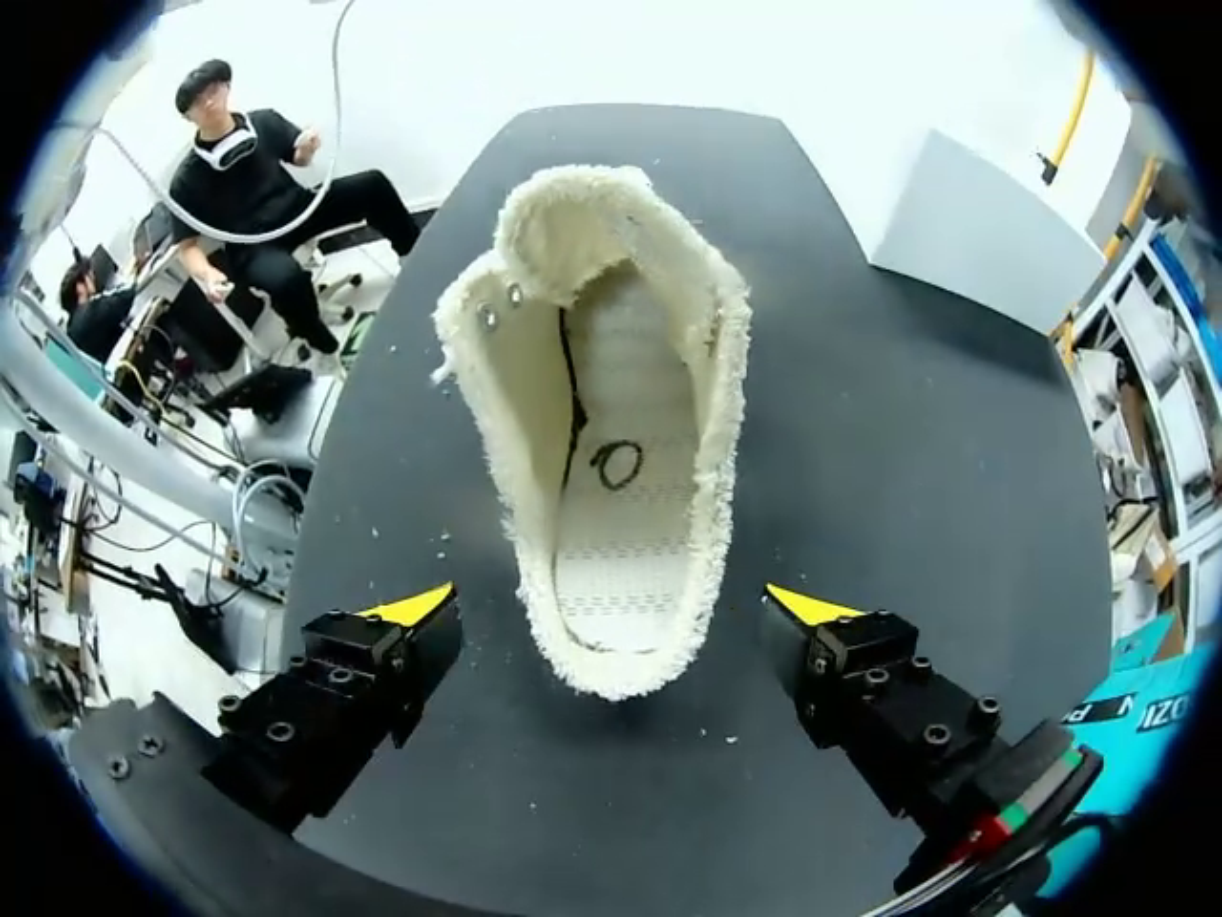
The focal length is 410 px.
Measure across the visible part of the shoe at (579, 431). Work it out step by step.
Actual size: about 8.0 cm
Edge pixels: (476, 424), (736, 442)
Apparent size = sqrt((736 - 476)^2 + (442 - 424)^2) = 261 px
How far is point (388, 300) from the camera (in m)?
0.256
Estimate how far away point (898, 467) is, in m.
0.187
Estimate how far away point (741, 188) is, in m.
0.300
